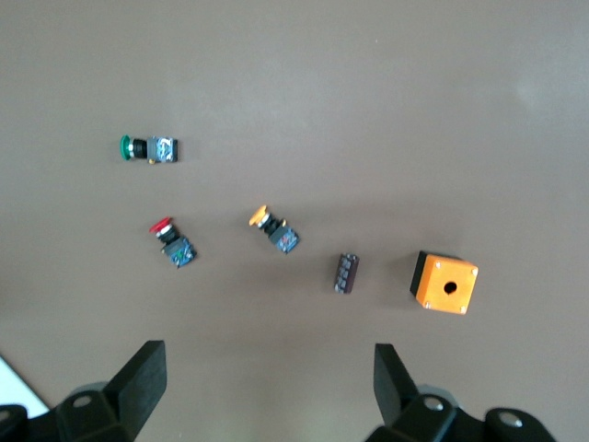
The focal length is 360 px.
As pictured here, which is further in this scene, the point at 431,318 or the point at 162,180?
the point at 431,318

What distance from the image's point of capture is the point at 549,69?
0.55 m

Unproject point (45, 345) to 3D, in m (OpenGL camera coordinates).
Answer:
(-0.438, -0.215, -0.614)

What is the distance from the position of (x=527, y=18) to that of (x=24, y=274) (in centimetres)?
90.0

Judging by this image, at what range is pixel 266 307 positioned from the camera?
0.61 m

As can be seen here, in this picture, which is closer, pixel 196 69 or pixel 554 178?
pixel 196 69

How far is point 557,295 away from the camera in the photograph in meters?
0.62

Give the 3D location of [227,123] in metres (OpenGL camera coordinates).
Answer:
(-0.107, 0.153, -0.553)

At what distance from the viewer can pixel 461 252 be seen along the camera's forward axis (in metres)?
0.60

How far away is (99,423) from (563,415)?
33.79 inches

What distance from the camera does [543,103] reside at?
1.839ft

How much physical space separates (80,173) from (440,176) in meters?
0.58

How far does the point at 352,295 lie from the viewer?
2.009 feet

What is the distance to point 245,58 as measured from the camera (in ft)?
1.76

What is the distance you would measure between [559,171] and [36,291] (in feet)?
2.94

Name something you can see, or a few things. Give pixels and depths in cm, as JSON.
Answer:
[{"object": "green-capped button", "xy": [148, 148], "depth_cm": 53.2}]

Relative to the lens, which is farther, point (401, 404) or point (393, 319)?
point (393, 319)

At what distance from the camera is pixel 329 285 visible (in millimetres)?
608
